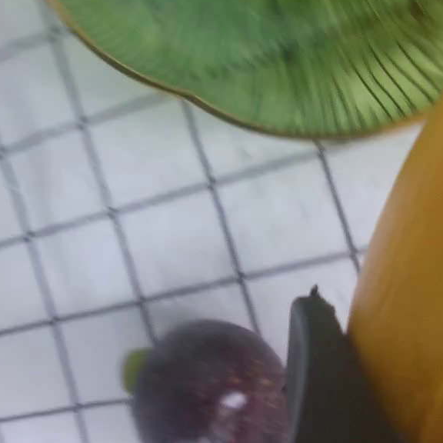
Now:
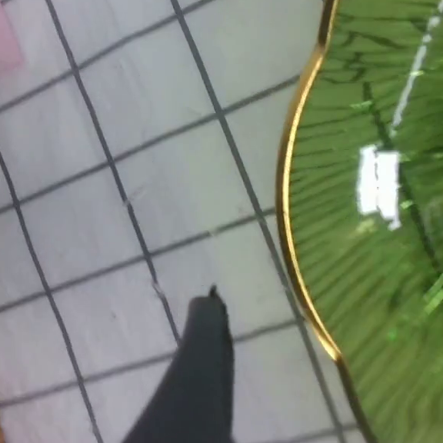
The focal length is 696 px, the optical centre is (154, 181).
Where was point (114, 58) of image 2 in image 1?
out of view
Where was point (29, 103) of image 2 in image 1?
out of view
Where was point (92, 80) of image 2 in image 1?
out of view
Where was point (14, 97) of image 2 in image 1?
out of view
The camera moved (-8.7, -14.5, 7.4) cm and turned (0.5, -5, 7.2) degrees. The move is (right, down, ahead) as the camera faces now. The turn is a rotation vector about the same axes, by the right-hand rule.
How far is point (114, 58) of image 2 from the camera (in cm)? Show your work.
In image 1: out of view, so can't triangulate
Depth ≈ 27.0 cm
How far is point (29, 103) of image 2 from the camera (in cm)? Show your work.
In image 1: out of view, so can't triangulate
Depth ≈ 28.9 cm
